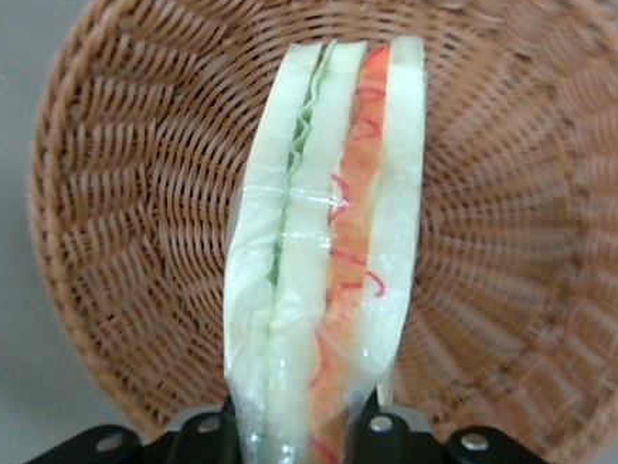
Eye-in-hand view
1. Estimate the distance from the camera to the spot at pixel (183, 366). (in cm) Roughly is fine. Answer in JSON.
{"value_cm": 30}
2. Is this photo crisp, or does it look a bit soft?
It looks a bit soft and grainy, though the lighting is bright enough to see everything clearly.
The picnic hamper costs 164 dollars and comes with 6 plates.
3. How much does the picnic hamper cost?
164 dollars
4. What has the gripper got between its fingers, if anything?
A wrapped sandwich
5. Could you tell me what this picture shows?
A black gripper holds a plastic-wrapped sandwich with green and orange-red fillings over a round, brown woven basket on a grey surface.
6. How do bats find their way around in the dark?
Many bats use echolocation, making high-pitched calls and listening for the echoes.
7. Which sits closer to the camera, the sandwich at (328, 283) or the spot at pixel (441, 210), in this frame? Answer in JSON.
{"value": "sandwich at (328, 283)"}
